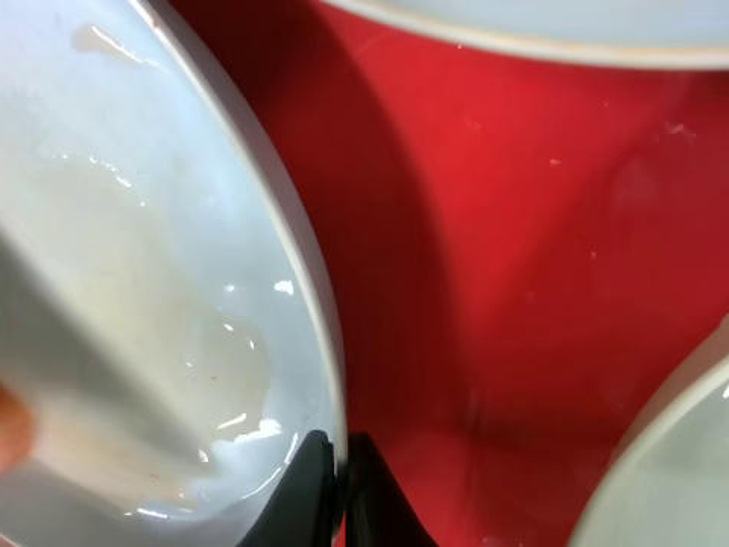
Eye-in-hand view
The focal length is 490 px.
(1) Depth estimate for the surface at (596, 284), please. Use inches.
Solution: Approximately 3.1 in.
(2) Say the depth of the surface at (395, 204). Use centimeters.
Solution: It's roughly 8.4 cm from the lens.
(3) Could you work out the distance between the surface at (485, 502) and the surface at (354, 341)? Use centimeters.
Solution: About 4.9 cm.
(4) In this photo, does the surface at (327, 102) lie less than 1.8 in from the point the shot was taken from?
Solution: No
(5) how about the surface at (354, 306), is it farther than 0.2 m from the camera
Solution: No
